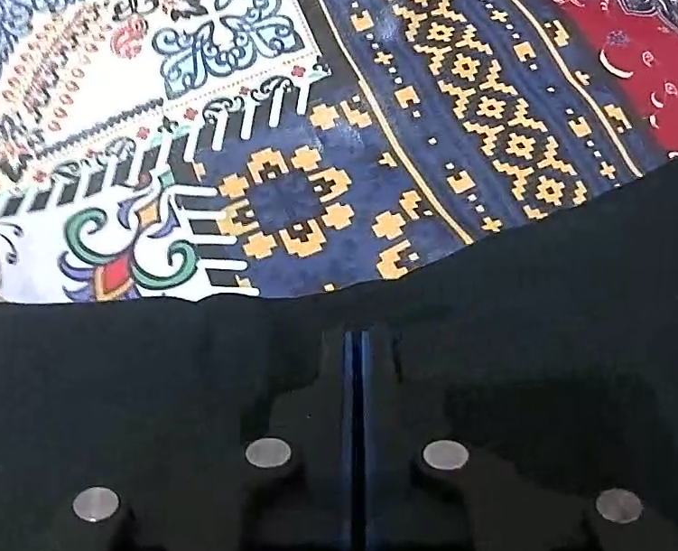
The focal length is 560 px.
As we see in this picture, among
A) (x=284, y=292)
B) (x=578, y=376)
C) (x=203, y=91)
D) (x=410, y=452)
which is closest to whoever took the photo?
(x=410, y=452)

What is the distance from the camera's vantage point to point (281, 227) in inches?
6.36

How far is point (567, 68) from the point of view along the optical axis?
0.179 metres

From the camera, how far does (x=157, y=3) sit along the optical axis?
181mm

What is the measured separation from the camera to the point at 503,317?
0.420 feet

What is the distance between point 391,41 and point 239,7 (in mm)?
57

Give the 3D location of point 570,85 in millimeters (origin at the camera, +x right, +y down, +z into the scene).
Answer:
(82, -66, 177)

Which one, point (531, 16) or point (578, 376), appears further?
point (531, 16)

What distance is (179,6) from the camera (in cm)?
18.1

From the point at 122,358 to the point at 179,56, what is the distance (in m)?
0.111

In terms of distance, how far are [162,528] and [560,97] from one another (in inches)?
6.91

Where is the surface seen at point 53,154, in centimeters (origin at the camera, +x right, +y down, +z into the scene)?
(-9.8, -3.9, 16.8)

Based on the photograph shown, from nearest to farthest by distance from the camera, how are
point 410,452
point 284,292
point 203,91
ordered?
point 410,452 < point 284,292 < point 203,91

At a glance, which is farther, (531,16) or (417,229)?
(531,16)

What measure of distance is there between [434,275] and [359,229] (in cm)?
3.4

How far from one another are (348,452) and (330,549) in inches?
0.71

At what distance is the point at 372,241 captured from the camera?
0.159 meters

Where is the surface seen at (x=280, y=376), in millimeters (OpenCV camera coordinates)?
(-13, 22, 120)

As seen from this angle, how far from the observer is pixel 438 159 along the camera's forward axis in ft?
0.553

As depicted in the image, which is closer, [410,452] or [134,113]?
[410,452]

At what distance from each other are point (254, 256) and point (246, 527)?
0.097 metres

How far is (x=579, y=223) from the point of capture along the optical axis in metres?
0.140

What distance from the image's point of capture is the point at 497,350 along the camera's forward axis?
124 millimetres
